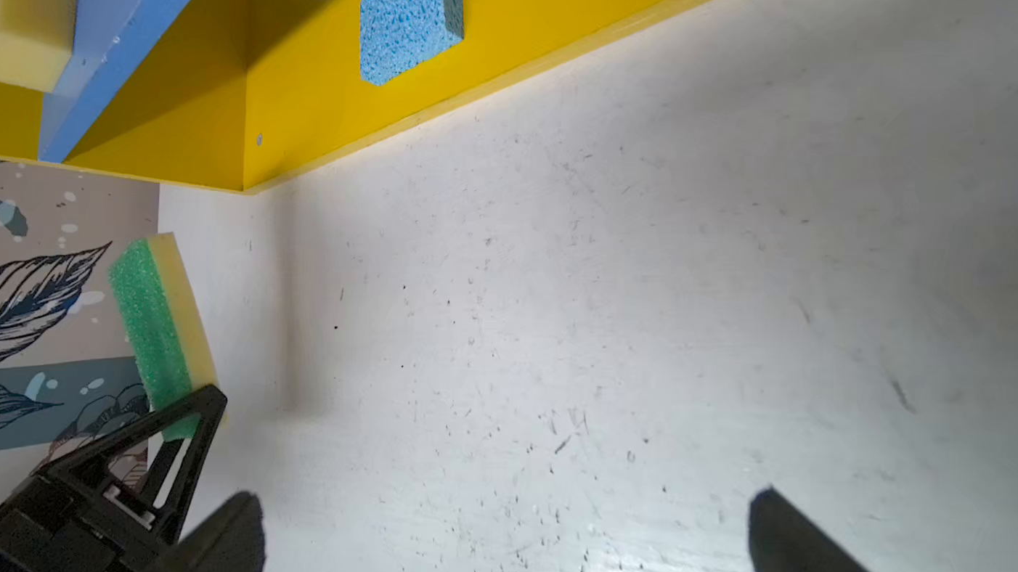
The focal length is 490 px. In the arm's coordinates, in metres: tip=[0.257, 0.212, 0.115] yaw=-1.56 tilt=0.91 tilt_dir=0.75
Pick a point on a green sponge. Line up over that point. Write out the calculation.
Green sponge: at (147, 274)
Where the gripper would land: (704, 431)
Offset right in the image ≈ -0.281 m
Offset up in the image ≈ 0.058 m
Image right, in the arm's axes = (cos(yaw), sin(yaw)) = (cos(-1.56), sin(-1.56)) = (0.011, -1.000)
Image up, in the arm's axes = (-sin(yaw), cos(yaw)) = (1.000, 0.011)
Move = offset right × image right + offset up × image up = -0.281 × (0.011, -1.000) + 0.058 × (1.000, 0.011) = (0.055, 0.282) m
Goal = tip + move = (0.257, 0.212) + (0.055, 0.282) = (0.312, 0.494) m
Distance to move = √(0.055² + 0.282²) = 0.287 m
Lined up to begin with (within 0.02 m)? 0.287 ≥ 0.02, so no
